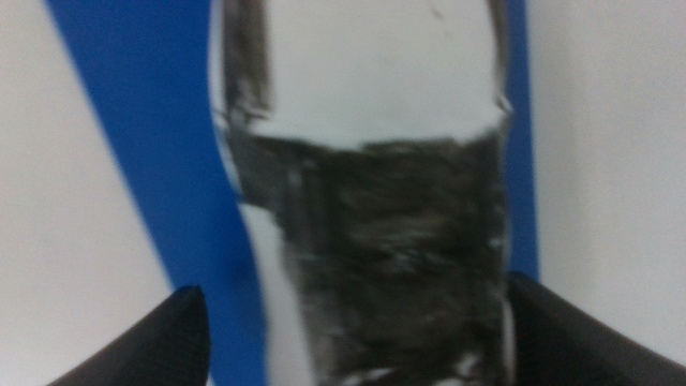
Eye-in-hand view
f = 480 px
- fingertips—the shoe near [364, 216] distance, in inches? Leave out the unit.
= 1.6
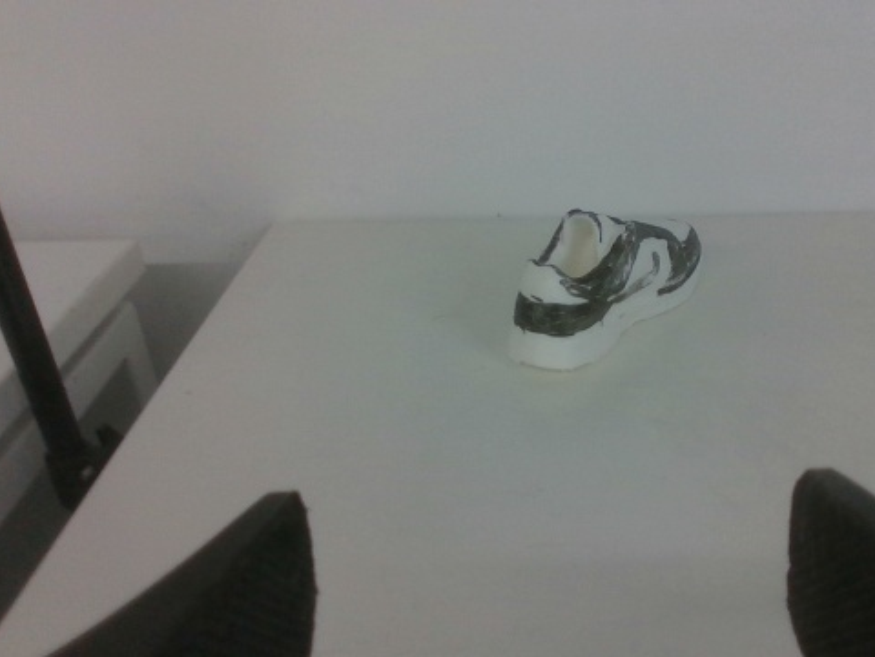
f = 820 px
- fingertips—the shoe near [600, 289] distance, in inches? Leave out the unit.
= 12.8
